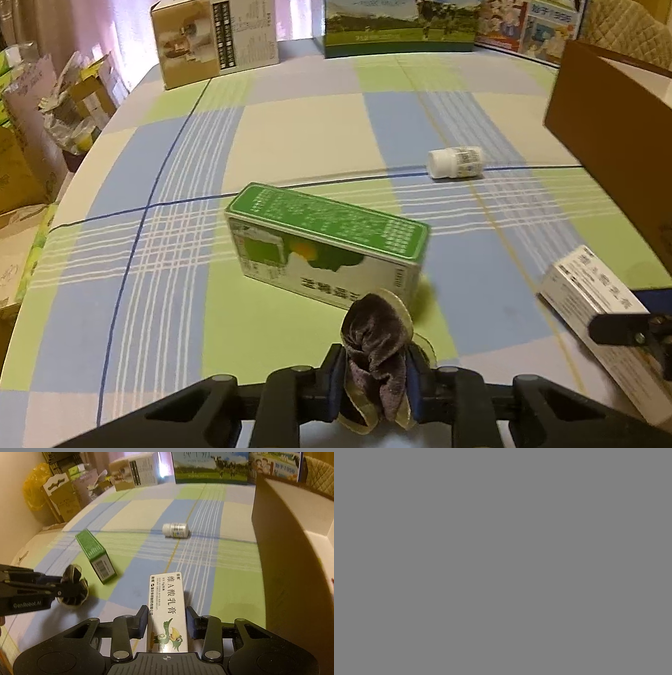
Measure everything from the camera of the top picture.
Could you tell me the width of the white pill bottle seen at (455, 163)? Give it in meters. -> Something like 0.027 m.
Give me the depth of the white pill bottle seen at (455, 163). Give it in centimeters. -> 29.8 cm or so.
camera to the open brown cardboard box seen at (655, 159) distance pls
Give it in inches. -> It's roughly 9.5 in from the lens.
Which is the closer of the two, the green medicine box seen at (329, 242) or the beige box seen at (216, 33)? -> The green medicine box sits closer.
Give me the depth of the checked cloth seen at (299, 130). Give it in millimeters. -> It's about 354 mm away.
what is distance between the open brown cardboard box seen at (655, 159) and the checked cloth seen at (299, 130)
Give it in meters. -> Around 0.349 m, point to point.
